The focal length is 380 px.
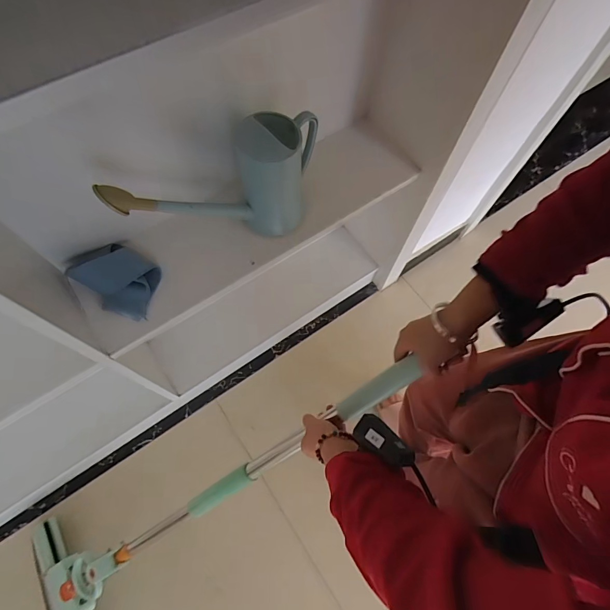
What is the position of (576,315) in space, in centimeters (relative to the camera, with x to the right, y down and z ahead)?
(36.0, 1.4, 50.5)

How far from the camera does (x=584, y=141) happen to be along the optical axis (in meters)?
1.861

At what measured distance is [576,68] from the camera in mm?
847

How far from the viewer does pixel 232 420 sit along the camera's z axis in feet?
4.147

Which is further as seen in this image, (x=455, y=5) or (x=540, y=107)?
(x=540, y=107)

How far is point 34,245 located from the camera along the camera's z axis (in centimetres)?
67.2

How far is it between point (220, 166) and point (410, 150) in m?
0.442

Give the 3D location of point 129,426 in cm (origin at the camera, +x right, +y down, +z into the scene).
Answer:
(-54.3, 37.4, 117.8)

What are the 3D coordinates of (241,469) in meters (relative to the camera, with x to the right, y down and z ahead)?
(-0.111, 0.287, 0.664)

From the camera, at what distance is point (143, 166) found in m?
0.684

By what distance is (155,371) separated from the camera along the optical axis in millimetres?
1069

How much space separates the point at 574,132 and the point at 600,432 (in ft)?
7.267

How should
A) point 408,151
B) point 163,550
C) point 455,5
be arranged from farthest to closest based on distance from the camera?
1. point 163,550
2. point 408,151
3. point 455,5

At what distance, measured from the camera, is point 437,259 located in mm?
1486

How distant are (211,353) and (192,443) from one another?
1.012 feet

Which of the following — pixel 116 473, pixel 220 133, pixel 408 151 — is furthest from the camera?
pixel 116 473

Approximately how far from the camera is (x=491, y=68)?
63.9 centimetres

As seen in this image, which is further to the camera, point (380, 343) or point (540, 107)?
point (380, 343)

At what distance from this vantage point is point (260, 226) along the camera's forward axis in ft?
2.610

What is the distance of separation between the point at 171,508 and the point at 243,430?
0.296m

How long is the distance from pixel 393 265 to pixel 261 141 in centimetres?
84.9

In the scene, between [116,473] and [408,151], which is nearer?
[408,151]

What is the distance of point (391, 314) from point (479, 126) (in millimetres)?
761
